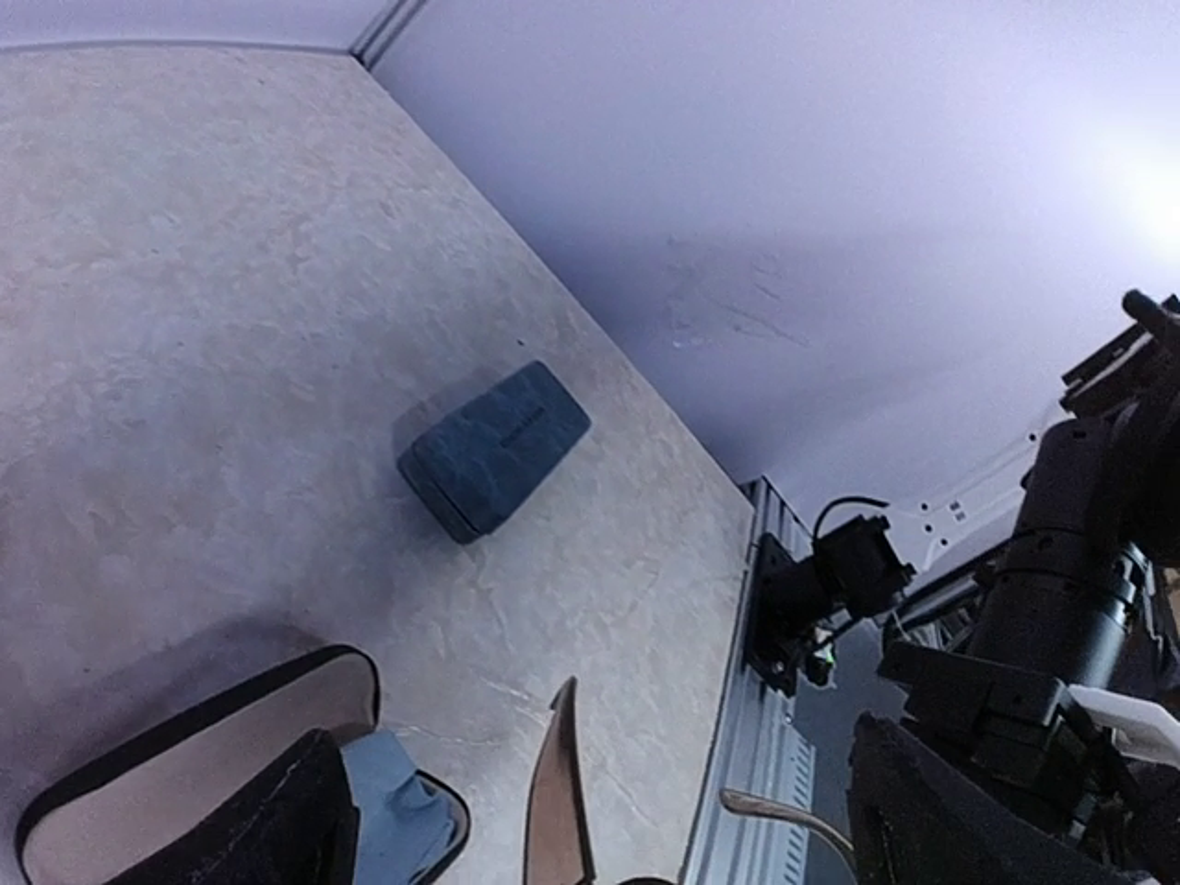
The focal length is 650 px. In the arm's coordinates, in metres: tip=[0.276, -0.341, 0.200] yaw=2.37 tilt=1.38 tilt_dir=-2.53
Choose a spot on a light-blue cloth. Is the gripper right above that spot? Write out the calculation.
Light-blue cloth: at (408, 828)
Where the gripper would land: (249, 861)
Offset right in the picture ≈ 0.053 m
Offset up in the picture ≈ 0.028 m
Picture right, in the arm's axes = (cos(yaw), sin(yaw)) = (cos(2.37), sin(2.37)) = (-0.717, 0.697)
Picture up, in the arm's axes = (-sin(yaw), cos(yaw)) = (-0.697, -0.717)
Move = offset right * picture right + offset up * picture up = 0.053 * (-0.717, 0.697) + 0.028 * (-0.697, -0.717) = (-0.058, 0.017) m
New position = tip + move = (0.276, -0.341) + (-0.058, 0.017) = (0.218, -0.324) m
Distance to move = sqrt((-0.058)^2 + 0.017^2) = 0.060 m
Lined up (within 0.02 m)? 0.060 >= 0.02, so no
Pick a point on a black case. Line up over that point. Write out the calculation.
Black case: at (472, 469)
Where the gripper would land: (249, 861)
Offset right in the picture ≈ 0.053 m
Offset up in the picture ≈ 0.225 m
Picture right, in the arm's axes = (cos(yaw), sin(yaw)) = (cos(2.37), sin(2.37)) = (-0.717, 0.697)
Picture up, in the arm's axes = (-sin(yaw), cos(yaw)) = (-0.697, -0.717)
Move = offset right * picture right + offset up * picture up = 0.053 * (-0.717, 0.697) + 0.225 * (-0.697, -0.717) = (-0.195, -0.124) m
New position = tip + move = (0.276, -0.341) + (-0.195, -0.124) = (0.081, -0.465) m
Distance to move = sqrt((-0.195)^2 + (-0.124)^2) = 0.231 m
Lined up before the move (within 0.02 m)? 0.231 >= 0.02, so no
